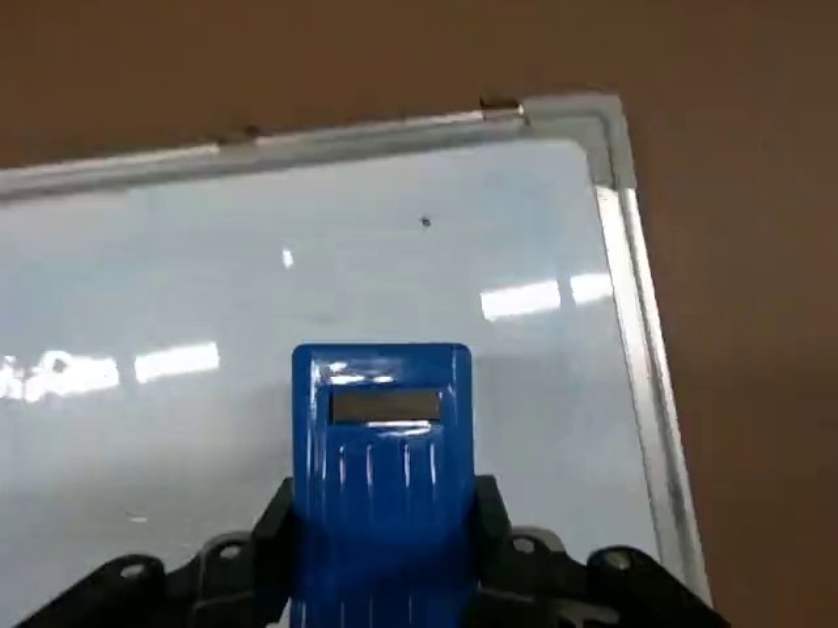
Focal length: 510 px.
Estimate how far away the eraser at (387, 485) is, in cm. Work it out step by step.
Physical span ≈ 4.6 cm
Edge pixels: (292, 485), (475, 485)
Span in pixels = 475 − 292 = 183 px
Depth = focal length × physical span ÷ span in pixels = 510 × 4.6 ÷ 183 = 12.8 cm
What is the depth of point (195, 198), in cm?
21.9
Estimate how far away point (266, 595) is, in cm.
11.0
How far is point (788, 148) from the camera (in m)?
0.225
